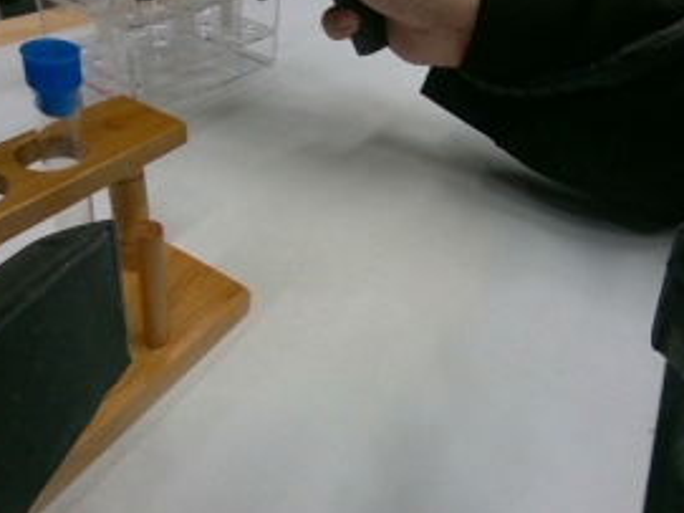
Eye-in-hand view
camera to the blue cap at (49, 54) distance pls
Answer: 16.1 cm.
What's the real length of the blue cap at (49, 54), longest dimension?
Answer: 2.2 cm.
